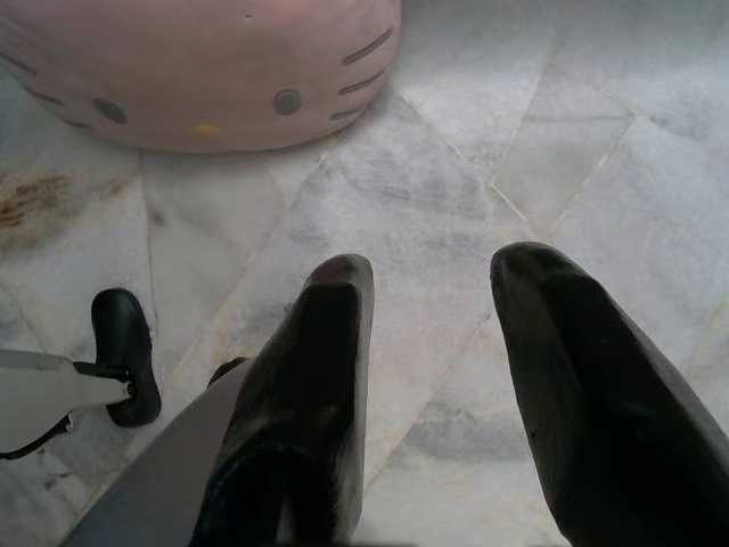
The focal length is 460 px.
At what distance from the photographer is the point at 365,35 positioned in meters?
0.473

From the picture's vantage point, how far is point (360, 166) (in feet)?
2.078

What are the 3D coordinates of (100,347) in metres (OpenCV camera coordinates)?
(-0.356, 0.110, 0.615)

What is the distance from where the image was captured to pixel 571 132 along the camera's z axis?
630 millimetres

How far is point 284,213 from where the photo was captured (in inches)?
24.99

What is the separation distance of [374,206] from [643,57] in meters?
0.421

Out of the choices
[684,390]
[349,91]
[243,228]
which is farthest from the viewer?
[243,228]

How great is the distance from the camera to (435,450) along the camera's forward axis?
2.081ft

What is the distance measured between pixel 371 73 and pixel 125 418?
1.770 ft

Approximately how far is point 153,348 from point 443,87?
1.786 feet

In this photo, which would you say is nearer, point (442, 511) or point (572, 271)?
point (572, 271)

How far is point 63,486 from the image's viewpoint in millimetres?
633

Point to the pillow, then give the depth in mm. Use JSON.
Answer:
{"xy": [194, 67], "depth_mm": 431}

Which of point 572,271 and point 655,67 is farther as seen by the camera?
point 655,67

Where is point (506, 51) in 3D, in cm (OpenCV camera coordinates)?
(19.3, -29.3, 63.1)

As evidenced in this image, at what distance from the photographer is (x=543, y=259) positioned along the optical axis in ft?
0.277

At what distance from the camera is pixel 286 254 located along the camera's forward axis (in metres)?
0.635
